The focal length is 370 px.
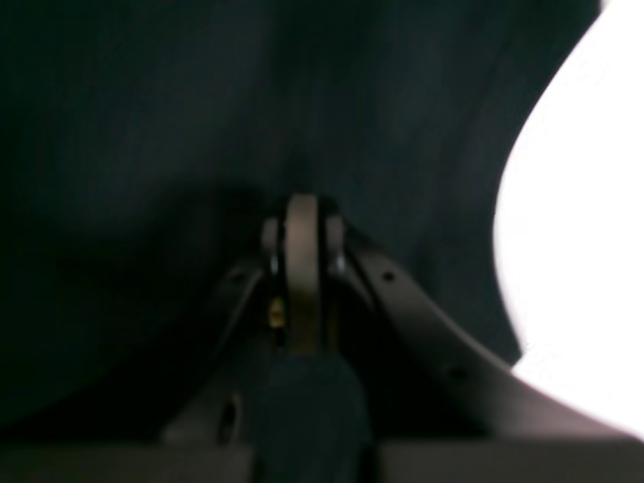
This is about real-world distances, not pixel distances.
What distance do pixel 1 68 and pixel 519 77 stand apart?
21.2cm

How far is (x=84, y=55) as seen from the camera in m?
0.132

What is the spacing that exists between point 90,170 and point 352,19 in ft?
0.388

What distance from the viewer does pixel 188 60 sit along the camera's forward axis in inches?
5.49

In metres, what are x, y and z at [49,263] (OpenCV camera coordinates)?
(-0.098, 0.008, 0.129)

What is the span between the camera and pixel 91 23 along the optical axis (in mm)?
131

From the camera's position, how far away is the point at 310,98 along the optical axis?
0.498ft

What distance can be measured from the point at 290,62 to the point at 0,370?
15.9 centimetres

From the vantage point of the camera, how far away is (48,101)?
0.431ft

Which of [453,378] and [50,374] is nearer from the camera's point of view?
[453,378]

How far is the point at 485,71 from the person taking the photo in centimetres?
16.9

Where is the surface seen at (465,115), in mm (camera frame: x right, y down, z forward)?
(66, -58, 170)

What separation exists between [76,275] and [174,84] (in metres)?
0.080

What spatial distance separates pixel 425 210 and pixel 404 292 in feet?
0.337

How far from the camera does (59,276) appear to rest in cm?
13.0

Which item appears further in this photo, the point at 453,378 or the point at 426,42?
the point at 426,42

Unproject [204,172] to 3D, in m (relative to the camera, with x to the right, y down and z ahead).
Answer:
(-0.045, -0.026, 0.140)

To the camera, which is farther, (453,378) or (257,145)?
(257,145)

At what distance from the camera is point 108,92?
135 millimetres

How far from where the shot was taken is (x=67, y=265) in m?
0.130

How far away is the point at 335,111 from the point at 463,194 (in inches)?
2.86
